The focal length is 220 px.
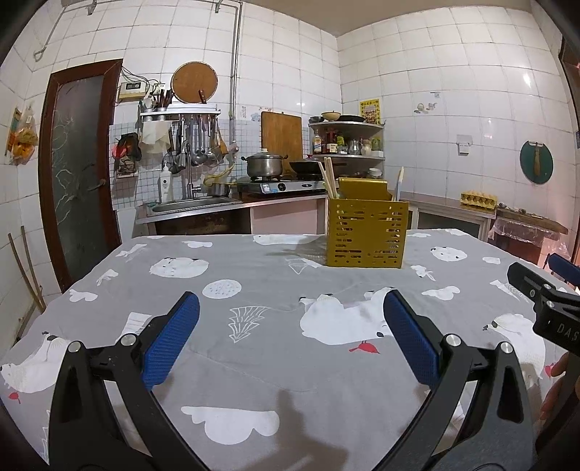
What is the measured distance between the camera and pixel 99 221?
3.706 ft

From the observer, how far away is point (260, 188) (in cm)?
130.9

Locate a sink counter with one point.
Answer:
[195, 206]

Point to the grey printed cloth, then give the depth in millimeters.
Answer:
(268, 283), 356 millimeters

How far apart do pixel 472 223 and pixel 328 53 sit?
232.7 cm

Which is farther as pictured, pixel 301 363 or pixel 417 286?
pixel 417 286

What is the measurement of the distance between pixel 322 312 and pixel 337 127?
207.5 centimetres

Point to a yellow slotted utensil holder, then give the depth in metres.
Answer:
[365,234], 0.395 metres

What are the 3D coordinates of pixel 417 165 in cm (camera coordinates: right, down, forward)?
(117.0, -59.8, 175.3)

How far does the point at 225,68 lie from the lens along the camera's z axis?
4.637ft

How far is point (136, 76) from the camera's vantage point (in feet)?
3.333

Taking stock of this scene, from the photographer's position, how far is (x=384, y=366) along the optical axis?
0.584 ft

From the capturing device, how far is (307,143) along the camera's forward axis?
6.774ft

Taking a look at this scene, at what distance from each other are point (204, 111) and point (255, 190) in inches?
28.56

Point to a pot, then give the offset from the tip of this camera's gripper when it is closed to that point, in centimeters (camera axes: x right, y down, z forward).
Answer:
(264, 164), offset (-16.7, -47.0, 129.3)

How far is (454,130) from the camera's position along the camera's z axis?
137.8 centimetres

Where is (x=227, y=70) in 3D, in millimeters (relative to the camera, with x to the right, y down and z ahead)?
(-505, -1308, 1433)

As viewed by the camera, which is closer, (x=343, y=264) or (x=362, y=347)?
(x=362, y=347)

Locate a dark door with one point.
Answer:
(78,170)

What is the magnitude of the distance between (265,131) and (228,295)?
172.4 cm

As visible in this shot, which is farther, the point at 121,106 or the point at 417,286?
the point at 121,106

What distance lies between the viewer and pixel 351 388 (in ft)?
0.516
